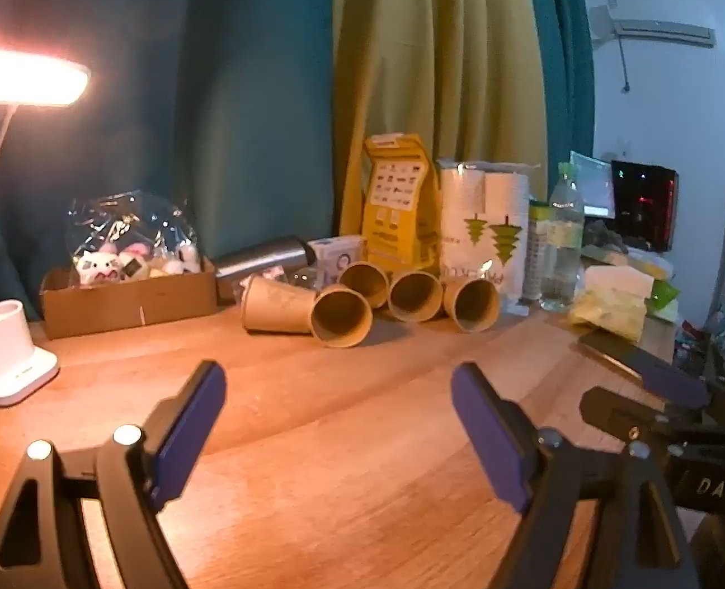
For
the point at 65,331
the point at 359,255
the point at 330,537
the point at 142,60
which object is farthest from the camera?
the point at 359,255

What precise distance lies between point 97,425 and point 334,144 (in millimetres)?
578

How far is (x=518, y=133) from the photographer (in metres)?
0.801

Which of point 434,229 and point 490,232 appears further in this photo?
point 434,229

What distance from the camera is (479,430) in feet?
0.312

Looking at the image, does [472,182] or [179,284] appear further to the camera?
[472,182]

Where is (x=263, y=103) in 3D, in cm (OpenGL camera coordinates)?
(-15.0, 29.6, -45.8)

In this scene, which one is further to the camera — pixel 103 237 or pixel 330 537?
pixel 103 237

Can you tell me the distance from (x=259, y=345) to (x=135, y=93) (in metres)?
0.417

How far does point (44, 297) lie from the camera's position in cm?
28.8

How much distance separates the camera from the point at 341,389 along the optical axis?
31.3cm

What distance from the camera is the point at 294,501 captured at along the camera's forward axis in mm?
186

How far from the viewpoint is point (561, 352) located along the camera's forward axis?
379mm

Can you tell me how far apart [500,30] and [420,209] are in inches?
27.08

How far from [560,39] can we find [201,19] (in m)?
1.289

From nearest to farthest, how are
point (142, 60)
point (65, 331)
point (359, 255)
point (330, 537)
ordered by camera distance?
point (330, 537)
point (65, 331)
point (142, 60)
point (359, 255)

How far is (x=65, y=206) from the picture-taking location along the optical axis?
33.9 centimetres

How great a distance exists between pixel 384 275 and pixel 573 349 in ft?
0.930

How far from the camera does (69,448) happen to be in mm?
172

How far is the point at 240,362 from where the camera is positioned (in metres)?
0.343

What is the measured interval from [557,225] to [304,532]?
503mm

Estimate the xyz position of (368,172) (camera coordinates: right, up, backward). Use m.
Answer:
(0.014, 0.227, -0.614)

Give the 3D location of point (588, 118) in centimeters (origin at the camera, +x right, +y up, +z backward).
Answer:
(112.0, 82.7, -123.9)
